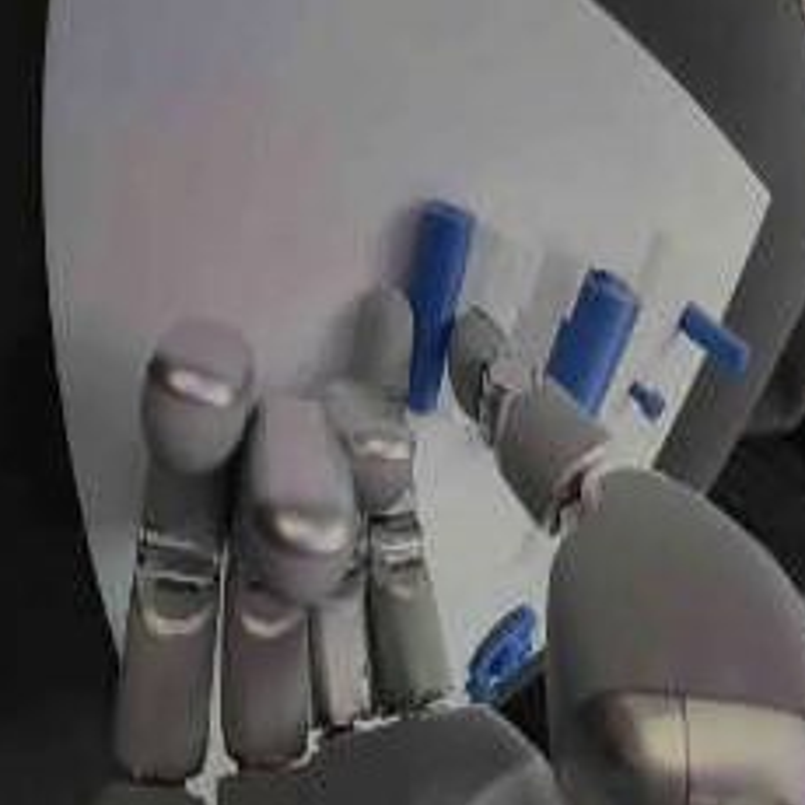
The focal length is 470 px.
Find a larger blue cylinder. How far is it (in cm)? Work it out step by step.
Location: (589, 337)
Edge pixels: (562, 329), (621, 352)
Size in the image = √((621 - 562)² + (352 - 329)²) = 63 px
Physical size ≈ 2.1 cm
Distance = focal length · physical size / size in the image = 470 · 2.1 / 63 = 15.7 cm
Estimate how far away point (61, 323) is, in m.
0.075
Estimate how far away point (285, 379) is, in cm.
11.8
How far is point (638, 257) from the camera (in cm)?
19.0
